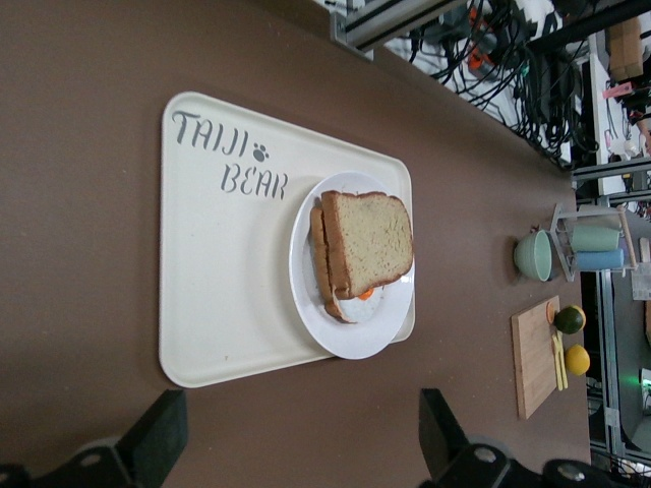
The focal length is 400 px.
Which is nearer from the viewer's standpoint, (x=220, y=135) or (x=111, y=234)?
(x=111, y=234)

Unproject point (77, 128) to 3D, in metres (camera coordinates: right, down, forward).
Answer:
(-0.191, -0.091, 0.297)

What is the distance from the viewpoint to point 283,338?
0.42 meters

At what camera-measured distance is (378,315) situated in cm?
52.5

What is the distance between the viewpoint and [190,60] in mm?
367

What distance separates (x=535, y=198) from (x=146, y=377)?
1.04 meters

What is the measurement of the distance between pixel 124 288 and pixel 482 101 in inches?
31.51

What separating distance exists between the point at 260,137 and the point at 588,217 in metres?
1.07

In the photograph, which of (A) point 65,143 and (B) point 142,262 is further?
(B) point 142,262

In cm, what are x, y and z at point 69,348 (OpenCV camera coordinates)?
(-18.9, 7.3, 28.4)

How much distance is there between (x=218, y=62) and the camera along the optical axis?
0.39m

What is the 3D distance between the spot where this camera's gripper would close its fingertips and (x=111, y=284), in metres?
0.22

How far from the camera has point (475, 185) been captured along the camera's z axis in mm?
790

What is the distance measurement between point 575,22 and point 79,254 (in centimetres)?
112.6

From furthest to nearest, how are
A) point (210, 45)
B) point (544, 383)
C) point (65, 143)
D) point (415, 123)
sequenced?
point (544, 383)
point (415, 123)
point (210, 45)
point (65, 143)

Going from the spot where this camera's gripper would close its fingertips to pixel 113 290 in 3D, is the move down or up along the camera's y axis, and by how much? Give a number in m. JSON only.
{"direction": "up", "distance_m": 0.029}

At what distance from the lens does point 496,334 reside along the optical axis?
0.82m

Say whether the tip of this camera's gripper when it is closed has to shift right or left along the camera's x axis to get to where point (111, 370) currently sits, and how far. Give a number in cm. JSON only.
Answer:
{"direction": "left", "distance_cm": 15.8}

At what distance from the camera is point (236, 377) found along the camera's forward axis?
37.6cm

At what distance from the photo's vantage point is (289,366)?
42.8 centimetres

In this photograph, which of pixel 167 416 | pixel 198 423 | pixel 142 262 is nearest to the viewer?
pixel 167 416

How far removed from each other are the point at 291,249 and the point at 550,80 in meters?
1.10

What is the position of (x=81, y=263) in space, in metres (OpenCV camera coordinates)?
(-0.185, 0.012, 0.293)

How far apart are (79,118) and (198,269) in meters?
0.15

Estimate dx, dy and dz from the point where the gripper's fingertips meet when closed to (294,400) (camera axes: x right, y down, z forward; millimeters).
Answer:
(-27, 103, 265)

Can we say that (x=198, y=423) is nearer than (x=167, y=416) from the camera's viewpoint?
No

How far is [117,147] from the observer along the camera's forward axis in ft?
1.04
